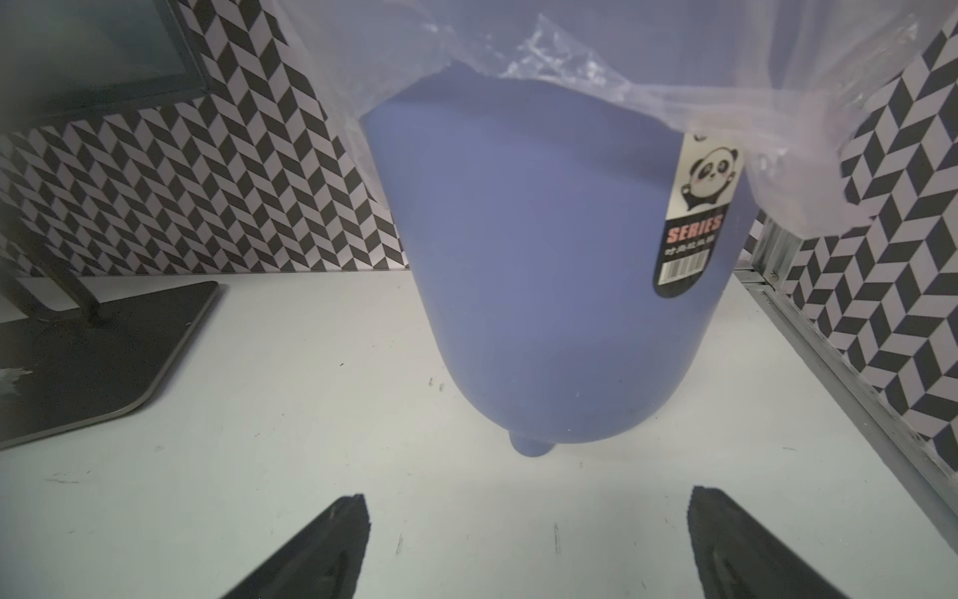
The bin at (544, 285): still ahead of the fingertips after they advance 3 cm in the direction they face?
Yes
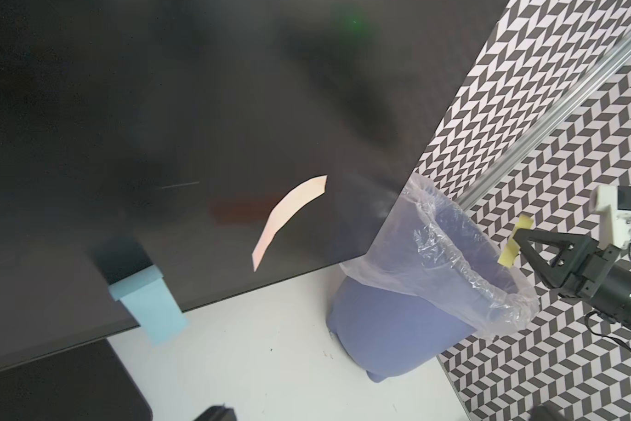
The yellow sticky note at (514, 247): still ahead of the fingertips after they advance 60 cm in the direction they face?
No
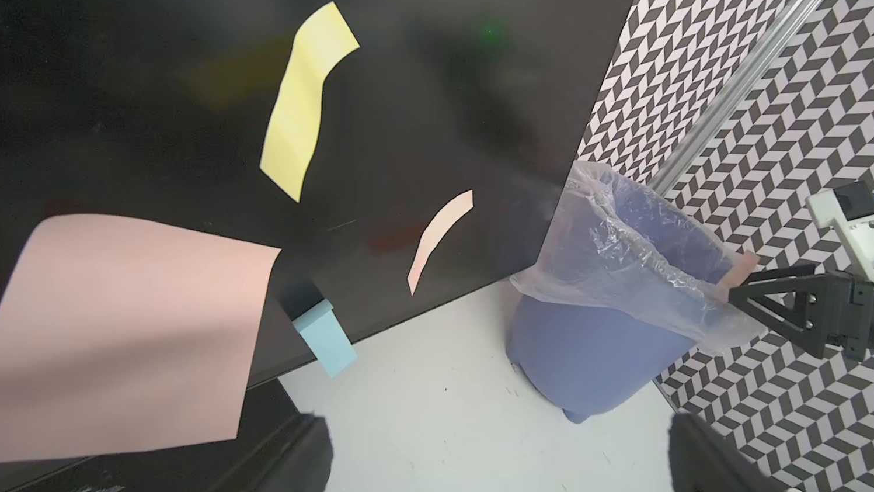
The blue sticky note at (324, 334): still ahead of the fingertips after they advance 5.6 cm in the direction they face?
Yes
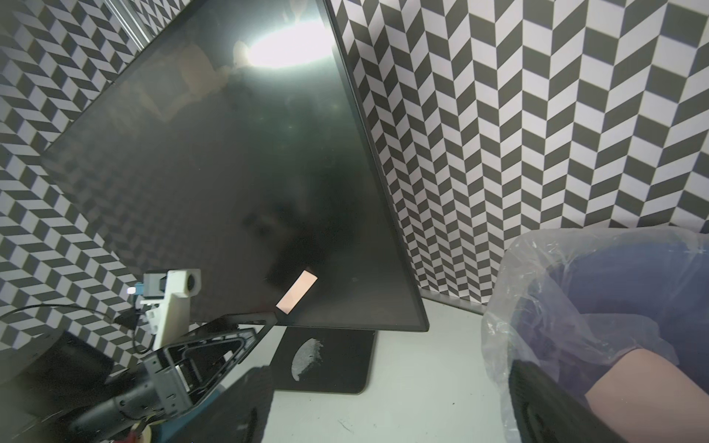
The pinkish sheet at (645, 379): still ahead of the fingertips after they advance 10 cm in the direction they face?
No
